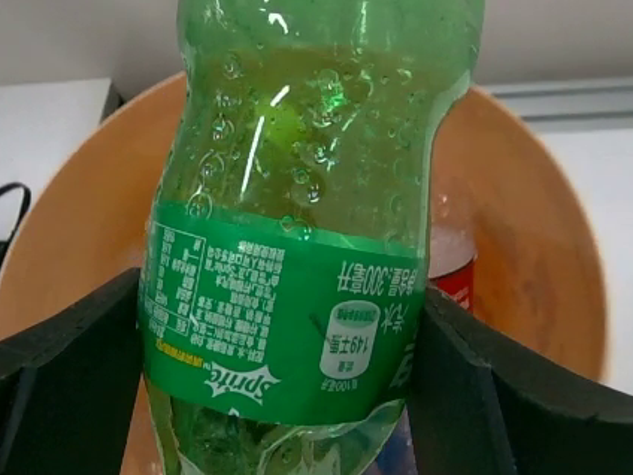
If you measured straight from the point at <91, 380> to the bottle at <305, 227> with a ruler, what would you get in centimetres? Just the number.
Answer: 4.7
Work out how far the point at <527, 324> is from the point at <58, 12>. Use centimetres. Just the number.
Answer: 49.3
